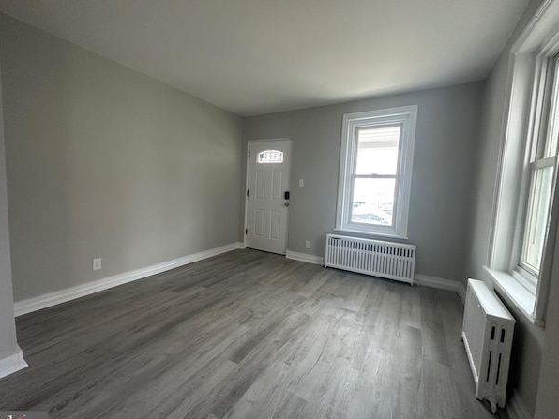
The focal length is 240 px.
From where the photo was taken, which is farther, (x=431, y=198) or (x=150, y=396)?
(x=431, y=198)

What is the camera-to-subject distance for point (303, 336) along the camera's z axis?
2022mm

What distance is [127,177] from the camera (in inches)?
112

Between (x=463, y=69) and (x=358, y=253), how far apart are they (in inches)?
97.4

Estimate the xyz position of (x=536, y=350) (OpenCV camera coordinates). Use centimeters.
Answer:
(131, 72, 125)

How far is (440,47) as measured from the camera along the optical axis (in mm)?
2214

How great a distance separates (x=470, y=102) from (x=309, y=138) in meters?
2.09

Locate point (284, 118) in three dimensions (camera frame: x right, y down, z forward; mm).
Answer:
(87, -1606, 4224)

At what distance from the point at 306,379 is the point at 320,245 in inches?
99.4

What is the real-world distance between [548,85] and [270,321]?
2.77 meters

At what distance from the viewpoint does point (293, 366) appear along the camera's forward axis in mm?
1677

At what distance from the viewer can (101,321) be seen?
6.80 ft

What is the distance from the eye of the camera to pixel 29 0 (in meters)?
1.76

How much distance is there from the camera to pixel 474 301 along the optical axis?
1.77m

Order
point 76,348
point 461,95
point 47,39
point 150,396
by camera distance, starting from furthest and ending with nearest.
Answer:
point 461,95
point 47,39
point 76,348
point 150,396

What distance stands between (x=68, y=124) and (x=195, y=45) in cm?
147

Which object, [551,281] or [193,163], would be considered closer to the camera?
[551,281]

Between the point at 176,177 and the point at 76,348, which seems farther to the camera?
the point at 176,177

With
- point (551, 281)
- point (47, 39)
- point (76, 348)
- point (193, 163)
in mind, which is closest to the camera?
point (551, 281)

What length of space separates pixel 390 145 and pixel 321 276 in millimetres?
2126

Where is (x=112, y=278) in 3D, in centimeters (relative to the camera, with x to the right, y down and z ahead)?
(-197, 81, 277)

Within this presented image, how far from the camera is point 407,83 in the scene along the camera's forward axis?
9.78 ft

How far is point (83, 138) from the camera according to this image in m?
2.44
